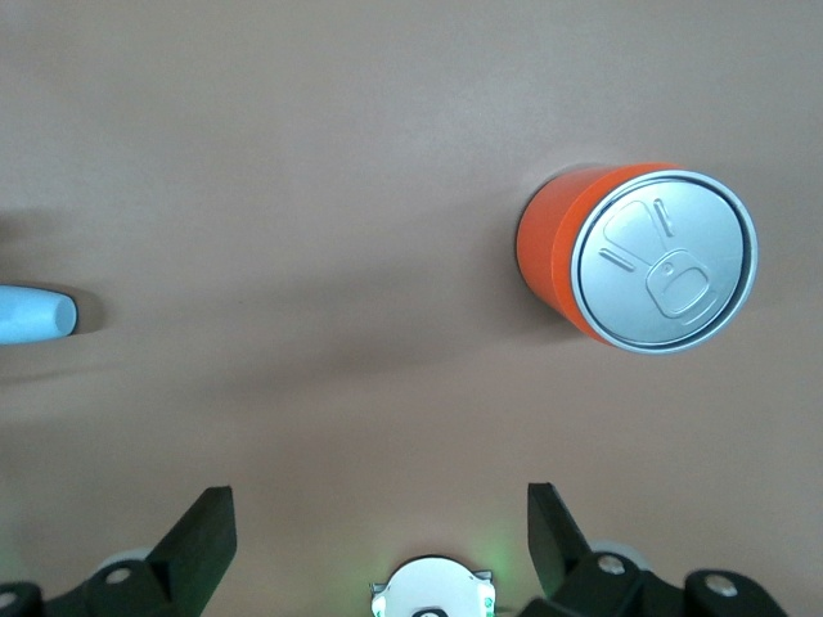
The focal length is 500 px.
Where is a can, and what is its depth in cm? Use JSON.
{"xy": [638, 251], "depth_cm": 42.8}
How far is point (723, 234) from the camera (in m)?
0.425
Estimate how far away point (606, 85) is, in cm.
58.0
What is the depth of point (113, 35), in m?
0.571
